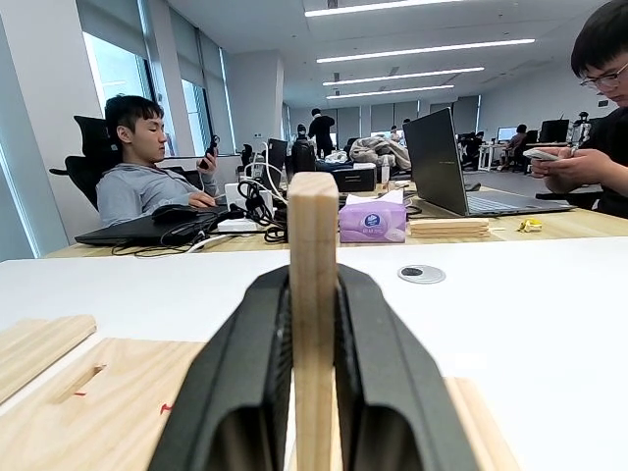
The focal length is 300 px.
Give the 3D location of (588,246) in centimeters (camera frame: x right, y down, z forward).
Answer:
(40.2, -0.9, 43.4)

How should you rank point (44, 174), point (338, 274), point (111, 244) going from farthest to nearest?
point (44, 174) → point (111, 244) → point (338, 274)

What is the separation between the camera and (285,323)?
7.2 cm

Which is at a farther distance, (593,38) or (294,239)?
(593,38)

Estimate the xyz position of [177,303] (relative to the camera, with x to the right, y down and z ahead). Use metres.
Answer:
(-0.159, 0.059, 0.347)

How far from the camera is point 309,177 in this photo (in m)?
0.088

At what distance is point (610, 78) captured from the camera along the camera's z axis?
80.4 centimetres

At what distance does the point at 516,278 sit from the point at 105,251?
713mm

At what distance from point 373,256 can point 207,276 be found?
0.807ft

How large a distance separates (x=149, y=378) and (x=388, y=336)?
19.3 cm

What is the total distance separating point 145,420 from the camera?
16.5 cm

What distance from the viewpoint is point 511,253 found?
43.0 cm

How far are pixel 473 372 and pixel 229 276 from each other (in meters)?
0.314

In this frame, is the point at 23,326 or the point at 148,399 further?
the point at 23,326

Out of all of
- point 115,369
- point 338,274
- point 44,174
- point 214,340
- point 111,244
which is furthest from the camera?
point 44,174

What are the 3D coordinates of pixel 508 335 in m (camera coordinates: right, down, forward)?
(0.165, 0.070, 0.253)

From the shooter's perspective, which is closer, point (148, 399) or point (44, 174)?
point (148, 399)

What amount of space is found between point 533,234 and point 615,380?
1.328 ft

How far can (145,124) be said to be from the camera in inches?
45.53

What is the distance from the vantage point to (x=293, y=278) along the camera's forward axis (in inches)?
3.16

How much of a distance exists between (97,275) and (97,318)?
0.542 feet

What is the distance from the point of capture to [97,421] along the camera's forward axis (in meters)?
0.165

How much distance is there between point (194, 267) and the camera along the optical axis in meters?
0.462
